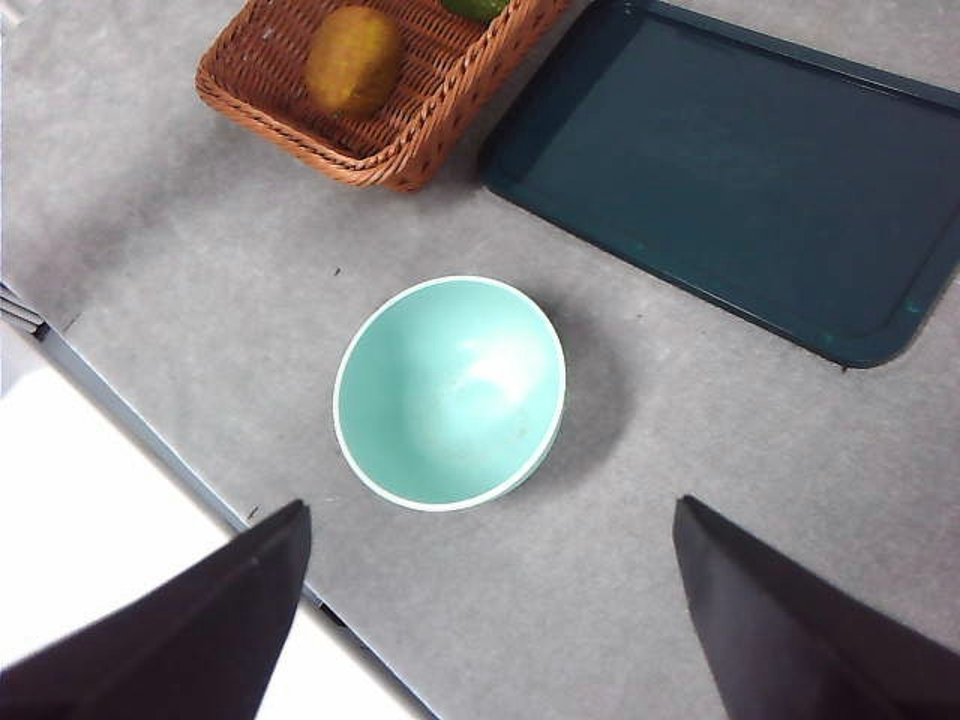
Operator: Sideways and up-down adjustment to point the claw at the flat dark rectangular tray near 735,167 (centimetres)? A rough figure will do. Just the number. Use signs: + is left and down.
Robot: -14, -3
Operator: Looking at the image, is the deep mint-teal ceramic bowl near 447,390 situated on the gripper's left or right?
Robot: left
Operator: how far ahead along the gripper direction is the deep mint-teal ceramic bowl near 447,390
Report lengths in centimetres. A rough figure will do. Just the number.
Robot: 25
Operator: Would a 70 centimeters advance of the TCP along its approach vector fall short of the flat dark rectangular tray near 735,167? True or false?
Robot: False
